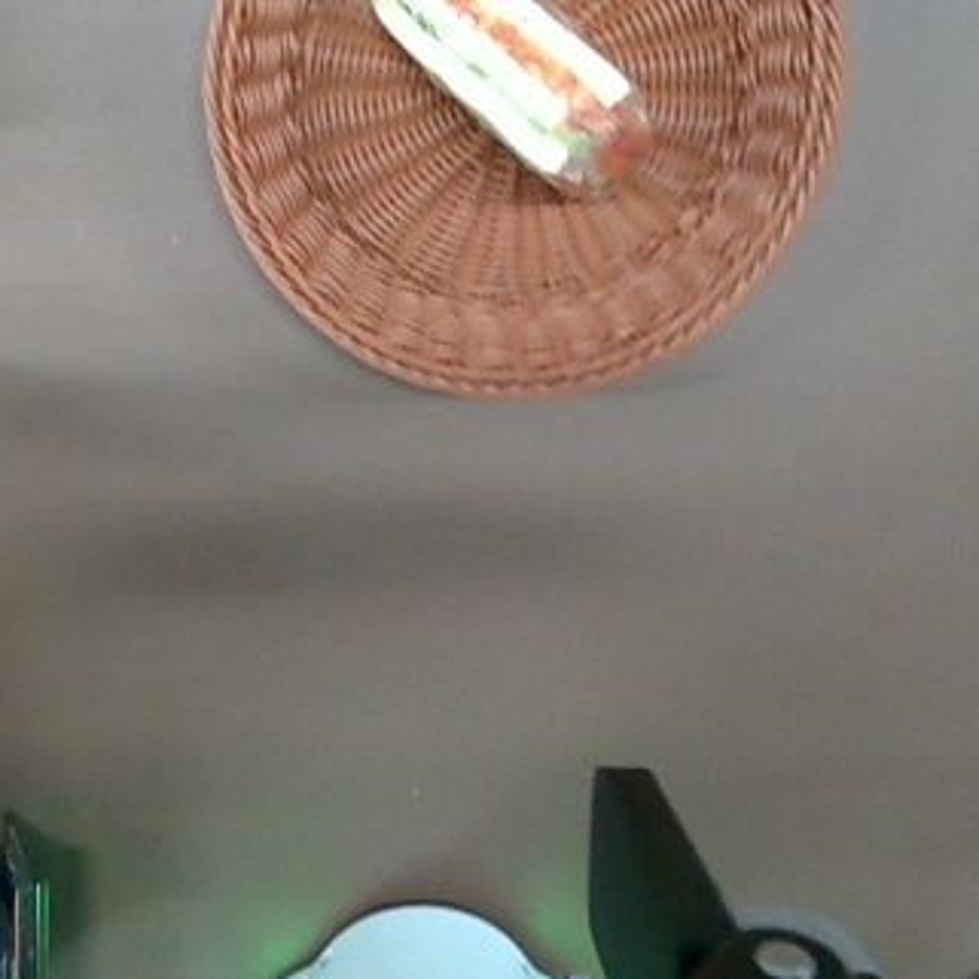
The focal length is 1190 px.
Seen from the camera, the sandwich lies at a depth of 50.2 cm.
To reach the sandwich, the hand has to go right.
